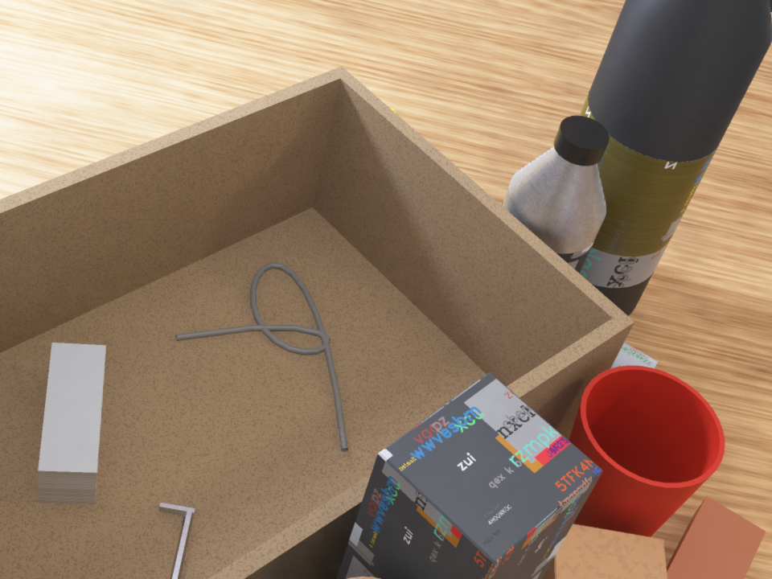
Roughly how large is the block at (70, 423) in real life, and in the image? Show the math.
Actual size ≈ 9.4 cm
Opposite edges: (65, 503), (76, 344)
Size in the image = √((76 − 65)² + (503 − 344)²) = 159 px
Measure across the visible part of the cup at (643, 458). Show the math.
Actual size ≈ 9.3 cm
Opposite edges: (631, 533), (659, 370)
Size in the image = √((659 − 631)² + (533 − 370)²) = 165 px
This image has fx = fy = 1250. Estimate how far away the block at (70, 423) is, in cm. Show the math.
Depth = focal length × actual size / size in the image = 1250 × 9.4 / 159 = 73.9 cm
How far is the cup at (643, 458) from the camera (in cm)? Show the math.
Depth = focal length × actual size / size in the image = 1250 × 9.3 / 165 = 70.5 cm
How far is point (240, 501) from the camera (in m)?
0.72
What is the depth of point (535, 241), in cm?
74.4
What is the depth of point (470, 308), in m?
0.81
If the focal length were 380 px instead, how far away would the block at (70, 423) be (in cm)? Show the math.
Depth = focal length × actual size / size in the image = 380 × 9.4 / 159 = 22.5 cm
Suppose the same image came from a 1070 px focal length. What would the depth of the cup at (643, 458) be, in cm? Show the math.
Depth = focal length × actual size / size in the image = 1070 × 9.3 / 165 = 60.3 cm
